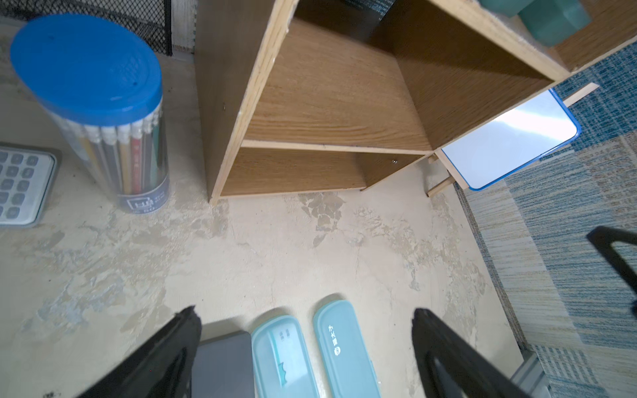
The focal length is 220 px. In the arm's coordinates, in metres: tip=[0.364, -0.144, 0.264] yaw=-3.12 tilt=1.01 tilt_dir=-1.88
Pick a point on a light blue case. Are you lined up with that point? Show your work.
Light blue case: at (337, 329)
Where the gripper would land if lowered vertically: (220, 314)
Gap right in the picture ≈ 0.171 m
Gap up in the picture ≈ -0.020 m
Picture right, in the arm's axes = (cos(yaw), sin(yaw)) = (cos(-3.12), sin(-3.12)) = (-1.000, -0.022)
Picture up, in the arm's axes = (-sin(yaw), cos(yaw)) = (0.022, -1.000)
Move = gap right × picture right + gap up × picture up = 0.171 × (-1.000, -0.022) + (-0.020) × (0.022, -1.000) = (-0.171, 0.016) m
Goal = tip + move = (0.364, -0.144) + (-0.171, 0.016) = (0.193, -0.128) m
Length of the move = √((-0.171)² + 0.016²) = 0.172 m
Lined up (within 0.02 m)? 0.172 ≥ 0.02, so no
